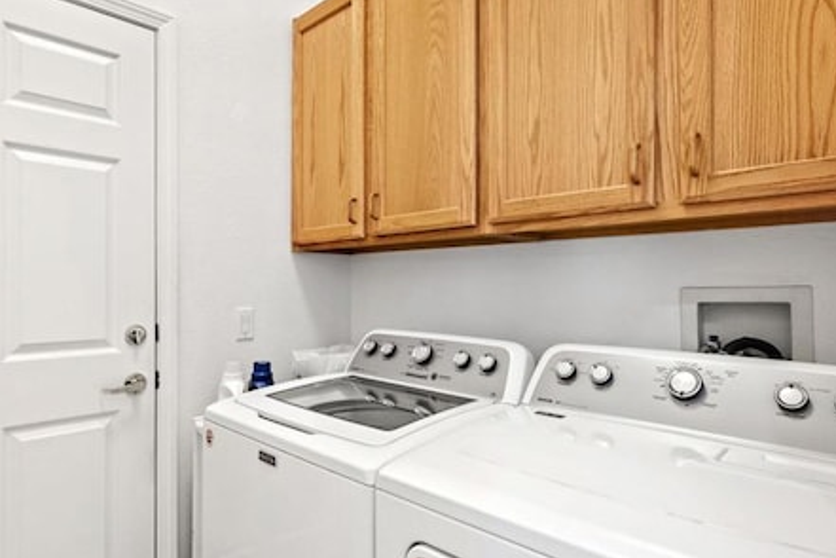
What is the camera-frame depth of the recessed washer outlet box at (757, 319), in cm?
127.9
